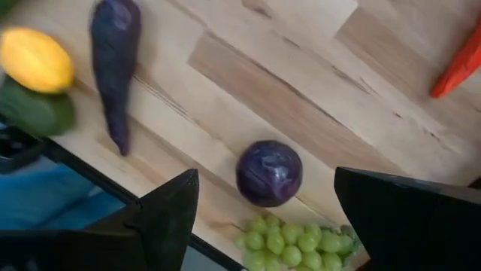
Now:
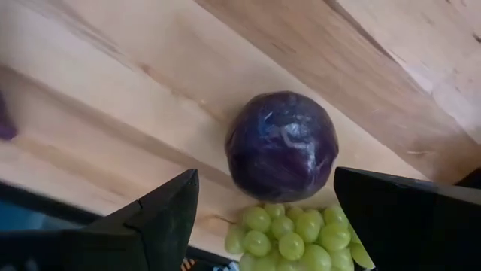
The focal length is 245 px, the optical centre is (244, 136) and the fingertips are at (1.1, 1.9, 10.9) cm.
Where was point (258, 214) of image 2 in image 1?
[258, 222]
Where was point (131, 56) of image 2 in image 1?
[191, 116]
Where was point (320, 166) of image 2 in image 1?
[286, 181]
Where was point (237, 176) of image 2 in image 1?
[241, 189]
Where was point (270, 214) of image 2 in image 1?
[267, 223]
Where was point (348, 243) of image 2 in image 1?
[315, 247]
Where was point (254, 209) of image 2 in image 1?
[257, 219]
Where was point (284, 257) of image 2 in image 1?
[271, 250]
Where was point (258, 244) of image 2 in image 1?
[254, 240]
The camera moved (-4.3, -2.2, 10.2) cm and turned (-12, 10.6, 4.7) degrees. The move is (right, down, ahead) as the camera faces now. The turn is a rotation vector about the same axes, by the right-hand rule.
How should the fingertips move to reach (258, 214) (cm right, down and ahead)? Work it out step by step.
Same point in image 1: (258, 222)
Lens distortion: small
Without the rotation = (258, 222) rotated by (12, -10.6, -4.7) degrees = (217, 168)
Disparity in y = 168 - 214 = -46 px
Pixels from centre = 168 - 136 = 32 px
Depth = (focal length · move down - pixels from centre · move ahead) / disparity = (245 · (-2.2) - 32 · 10.2) / (-46) = (-539 - 326.4) / (-46) = -865.4 / (-46) = 18.8 cm
Right of the camera = (x - centre x) · depth / focal length = (258 - 244) · 18.8 / 245 = 1.1 cm
Down from the camera = (y - centre y) · depth / focal length = (214 - 136) · 18.8 / 245 = 6.0 cm
Offset = (right, down, depth) - fingertips = (1.1, 6.0, 18.8) - (1.1, 1.9, 10.9) = (0.0, 4.1, 7.9) cm
Between the fingers? no
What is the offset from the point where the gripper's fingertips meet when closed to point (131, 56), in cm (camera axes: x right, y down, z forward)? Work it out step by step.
Same point in image 1: (191, 116)
Lens distortion: small, but the parallax is too slight for a reliable depth
Estimated depth ≈ 13.7 cm
Right of the camera = (x - centre x) · depth / focal length = (131 - 244) · 13.7 / 245 = -6.3 cm
Down from the camera = (y - centre y) · depth / focal length = (56 - 136) · 13.7 / 245 = -4.5 cm
Offset = (right, down, depth) - fingertips = (-6.3, -4.5, 13.7) - (1.1, 1.9, 10.9) = (-7.4, -6.4, 2.8) cm
Between the fingers? no
